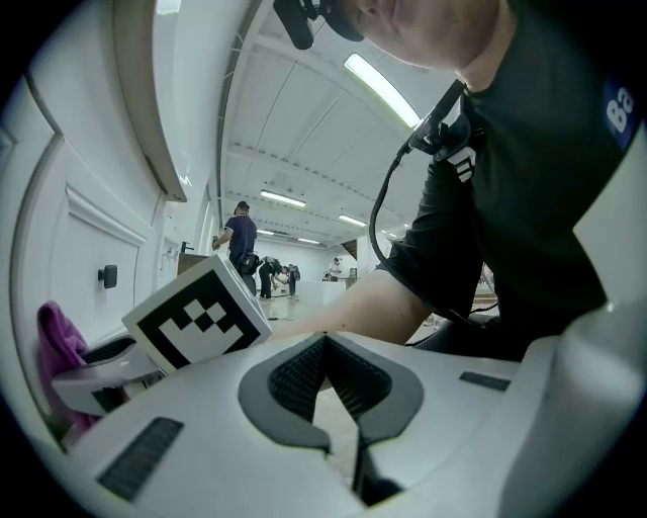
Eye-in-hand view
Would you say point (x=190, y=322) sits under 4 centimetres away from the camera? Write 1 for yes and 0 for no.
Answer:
0
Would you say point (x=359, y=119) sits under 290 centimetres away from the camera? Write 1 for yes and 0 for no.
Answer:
1
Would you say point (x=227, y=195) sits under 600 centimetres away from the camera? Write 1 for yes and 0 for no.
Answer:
1
